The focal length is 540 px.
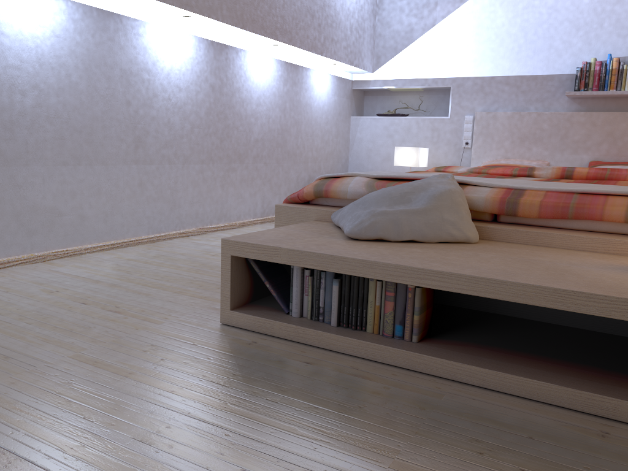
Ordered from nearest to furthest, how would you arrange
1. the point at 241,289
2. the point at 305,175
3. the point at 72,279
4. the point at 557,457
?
the point at 557,457, the point at 241,289, the point at 72,279, the point at 305,175

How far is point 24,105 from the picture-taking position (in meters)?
2.59

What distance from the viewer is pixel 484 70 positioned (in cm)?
486

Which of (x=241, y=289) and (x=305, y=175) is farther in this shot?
(x=305, y=175)

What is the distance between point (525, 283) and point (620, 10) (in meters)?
3.96

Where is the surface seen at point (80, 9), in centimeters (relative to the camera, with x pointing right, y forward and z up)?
(-120, 279, 116)

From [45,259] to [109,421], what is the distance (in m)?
1.80

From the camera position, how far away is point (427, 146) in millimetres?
5212

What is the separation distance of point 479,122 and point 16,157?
372cm

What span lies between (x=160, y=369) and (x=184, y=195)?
7.32 ft

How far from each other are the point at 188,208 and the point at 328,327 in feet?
7.06

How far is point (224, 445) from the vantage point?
114 centimetres

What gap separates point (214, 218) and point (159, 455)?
9.45 feet

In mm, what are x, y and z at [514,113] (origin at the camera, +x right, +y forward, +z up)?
(1731, 4687, 1049)

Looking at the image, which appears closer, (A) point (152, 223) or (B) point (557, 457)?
(B) point (557, 457)

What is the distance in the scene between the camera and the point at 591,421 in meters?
1.31

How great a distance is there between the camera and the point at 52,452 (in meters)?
1.09

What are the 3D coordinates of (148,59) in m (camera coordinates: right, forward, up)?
(-0.98, 3.21, 1.04)

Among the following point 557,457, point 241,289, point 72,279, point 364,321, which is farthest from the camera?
point 72,279

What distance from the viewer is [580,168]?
3.59 meters

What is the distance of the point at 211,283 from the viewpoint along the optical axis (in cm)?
246

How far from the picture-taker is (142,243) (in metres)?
3.30

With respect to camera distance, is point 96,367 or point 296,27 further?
point 296,27
